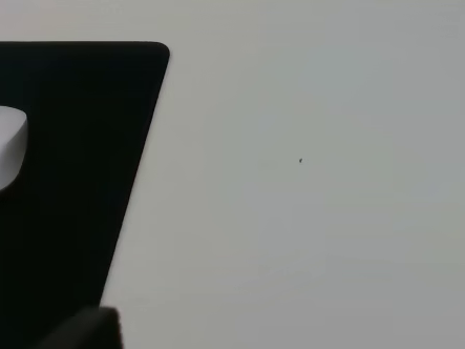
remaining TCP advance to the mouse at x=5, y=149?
13.8 inches.
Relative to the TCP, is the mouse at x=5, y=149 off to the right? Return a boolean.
False
